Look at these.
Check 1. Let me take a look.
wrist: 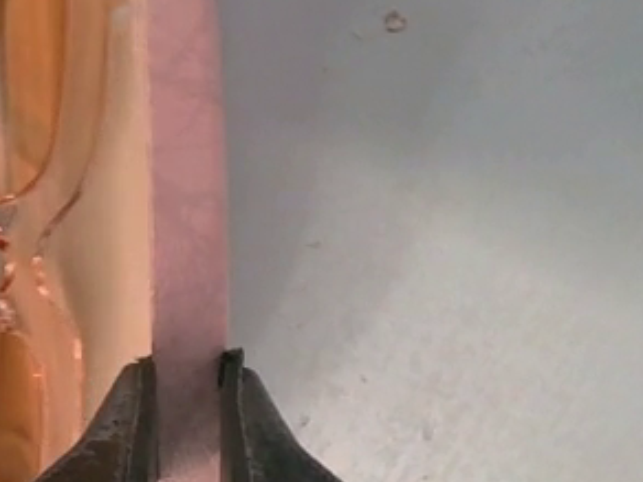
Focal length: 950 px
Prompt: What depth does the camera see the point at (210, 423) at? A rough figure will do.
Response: 0.13 m

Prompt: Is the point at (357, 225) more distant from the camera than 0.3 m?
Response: no

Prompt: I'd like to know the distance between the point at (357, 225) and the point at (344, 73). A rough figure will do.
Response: 0.03 m

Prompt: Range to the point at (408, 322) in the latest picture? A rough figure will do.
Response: 0.20 m

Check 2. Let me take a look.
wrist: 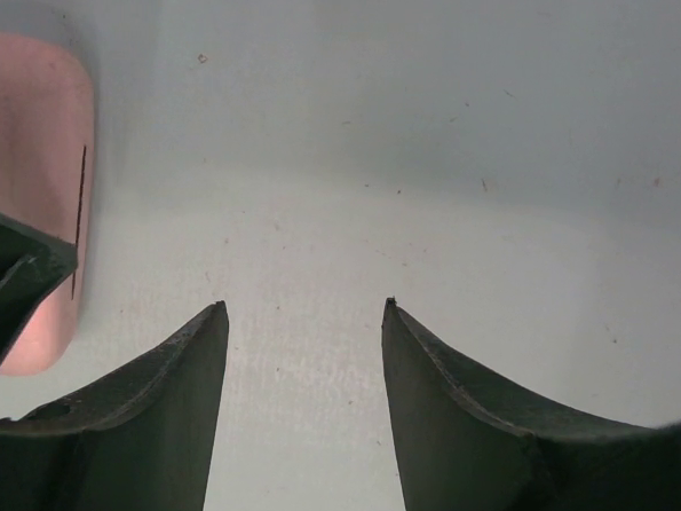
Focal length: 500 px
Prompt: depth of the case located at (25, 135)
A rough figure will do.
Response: 0.20 m

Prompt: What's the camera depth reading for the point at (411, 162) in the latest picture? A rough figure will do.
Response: 0.23 m

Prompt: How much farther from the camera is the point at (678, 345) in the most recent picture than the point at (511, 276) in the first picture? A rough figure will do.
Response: 0.05 m

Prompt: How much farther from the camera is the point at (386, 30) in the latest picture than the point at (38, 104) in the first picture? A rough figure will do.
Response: 0.06 m

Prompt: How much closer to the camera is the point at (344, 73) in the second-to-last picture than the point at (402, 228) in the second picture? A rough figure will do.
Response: 0.05 m

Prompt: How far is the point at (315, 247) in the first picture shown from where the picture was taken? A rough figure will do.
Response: 0.20 m

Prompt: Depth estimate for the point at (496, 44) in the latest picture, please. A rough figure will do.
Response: 0.22 m

